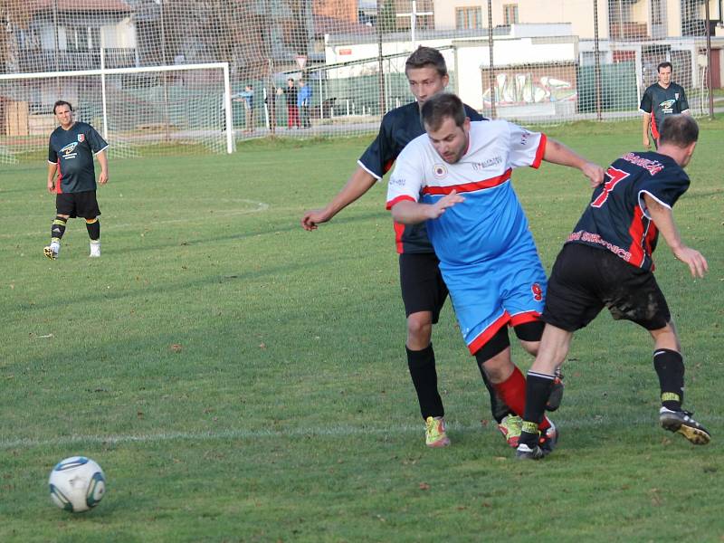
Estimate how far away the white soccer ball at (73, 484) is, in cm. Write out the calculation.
Edge pixels: (48, 484), (105, 484)
Real size ≈ 23.3 cm
Size in pixels = 105 - 48 = 57 px
Focal length ≈ 2210 px
Depth = focal length * real size / size in pixels = 2210 * 23.3 / 57 = 903.4 cm
